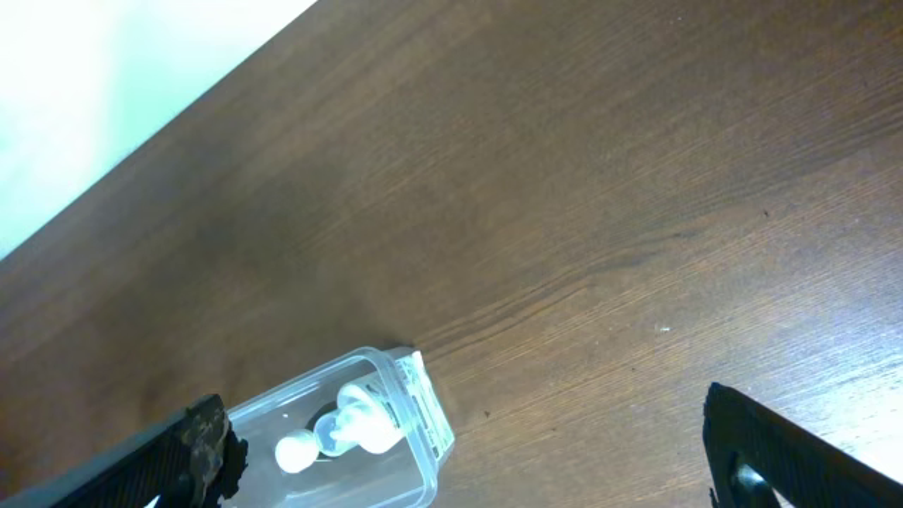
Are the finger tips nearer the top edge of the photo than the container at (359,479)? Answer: Yes.
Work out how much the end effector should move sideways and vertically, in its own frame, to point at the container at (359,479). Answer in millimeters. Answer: It's 94 mm left and 343 mm down in the gripper's frame.
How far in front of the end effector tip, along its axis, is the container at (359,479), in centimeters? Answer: 26.3 cm in the pointing direction.
